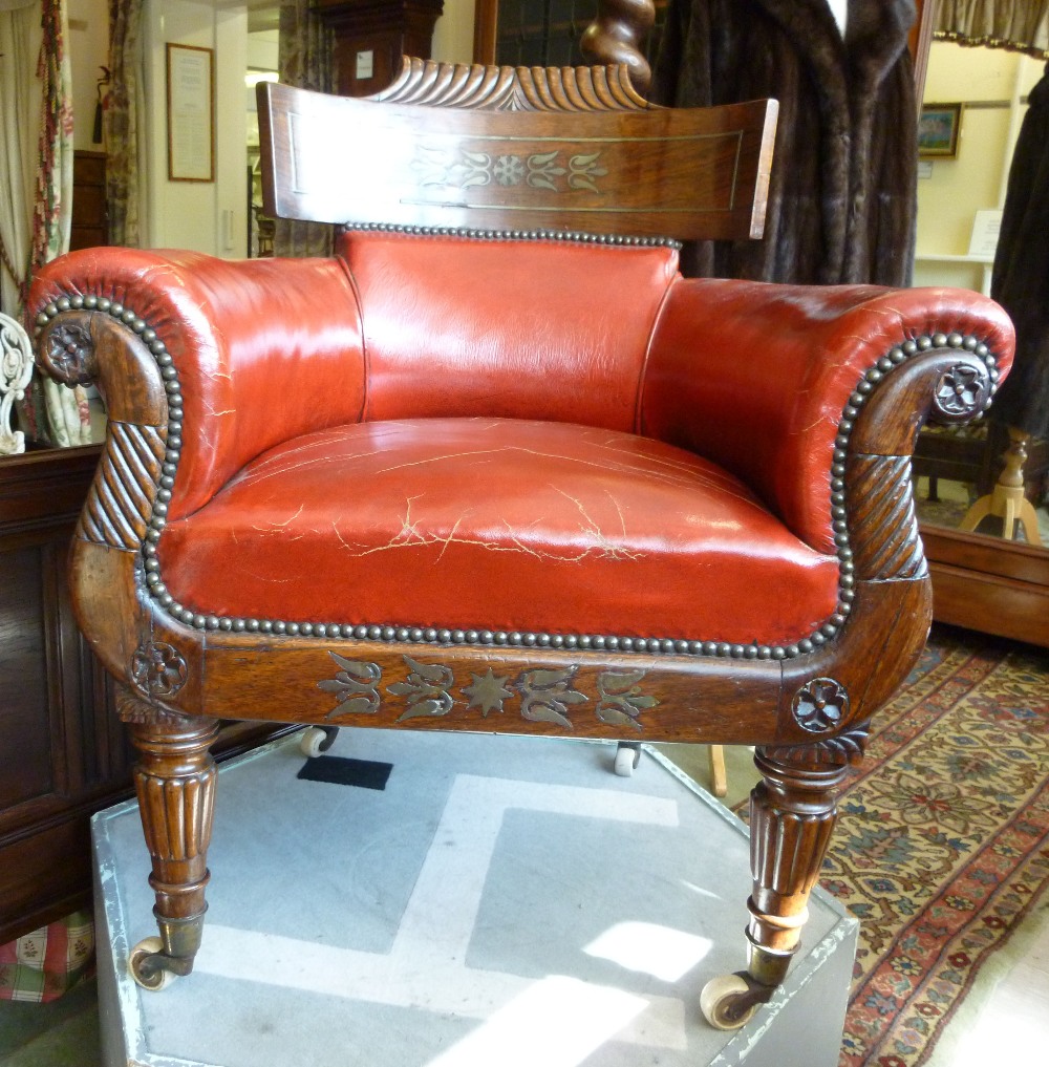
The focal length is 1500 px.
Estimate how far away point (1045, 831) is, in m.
1.859
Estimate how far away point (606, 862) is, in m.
1.489
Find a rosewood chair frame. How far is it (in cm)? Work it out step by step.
Location: (529, 666)
Opposite edges: (80, 531), (924, 561)
Apparent size = sqrt((924 - 80)**2 + (561 - 531)**2) = 845 px
Physical size ~ 66.2 cm
Distance = focal length * physical size / apparent size = 1500 * 66.2 / 845 = 117.5 cm
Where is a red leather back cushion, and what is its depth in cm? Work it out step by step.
Location: (505, 325)
Opposite edges: (364, 319), (649, 332)
Apparent size = sqrt((649 - 364)**2 + (332 - 319)**2) = 285 px
Physical size ~ 30.3 cm
Distance = focal length * physical size / apparent size = 1500 * 30.3 / 285 = 159.5 cm
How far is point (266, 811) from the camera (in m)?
1.557
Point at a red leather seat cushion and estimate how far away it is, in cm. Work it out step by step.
Location: (495, 536)
Opposite edges: (170, 525), (831, 557)
Apparent size = sqrt((831 - 170)**2 + (557 - 525)**2) = 662 px
Physical size ~ 51.1 cm
Distance = focal length * physical size / apparent size = 1500 * 51.1 / 662 = 115.8 cm
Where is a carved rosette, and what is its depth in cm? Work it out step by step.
Location: (69, 354)
Opposite edges: (63, 322), (77, 384)
Apparent size = sqrt((77 - 63)**2 + (384 - 322)**2) = 64 px
Physical size ~ 4.8 cm
Distance = focal length * physical size / apparent size = 1500 * 4.8 / 64 = 112.5 cm
